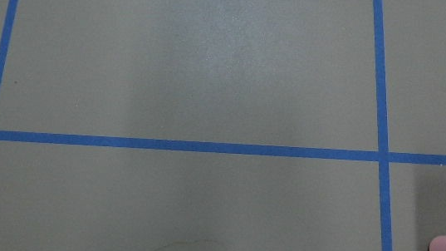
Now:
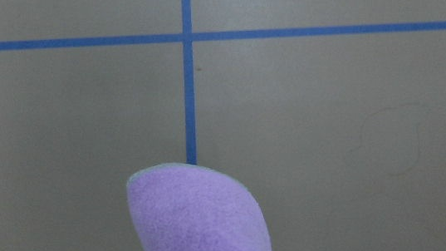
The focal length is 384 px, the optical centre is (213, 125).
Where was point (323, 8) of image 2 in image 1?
[139, 115]
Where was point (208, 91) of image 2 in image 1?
out of view
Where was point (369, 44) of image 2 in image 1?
[179, 163]
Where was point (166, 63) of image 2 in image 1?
out of view
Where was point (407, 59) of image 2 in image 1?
[217, 185]
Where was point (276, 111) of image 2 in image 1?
[57, 231]
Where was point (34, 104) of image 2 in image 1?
out of view
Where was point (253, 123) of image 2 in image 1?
[30, 242]
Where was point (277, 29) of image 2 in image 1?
[83, 135]
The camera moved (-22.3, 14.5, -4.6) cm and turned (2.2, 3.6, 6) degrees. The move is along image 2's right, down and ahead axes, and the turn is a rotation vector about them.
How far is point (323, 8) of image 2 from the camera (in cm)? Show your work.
Match in image 1: (139, 115)
Lens distortion: small
Corrected for the turn = (139, 115) rotated by (-2.2, -3.6, -6) degrees = (114, 139)
Parallax in x = 114 - 323 = -209 px
Pixels from centre = 114 - 213 = -99 px
Depth = (focal length × move right - pixels from centre × move ahead) / parallax = (384 × (-22.3) - (-99) × (-4.6)) / (-209) = (-8563.2 - 455.4) / (-209) = -9018.6 / (-209) = 43.2 cm
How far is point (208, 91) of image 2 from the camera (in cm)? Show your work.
Match in image 1: out of view, so can't triangulate
Depth ≈ 40.2 cm
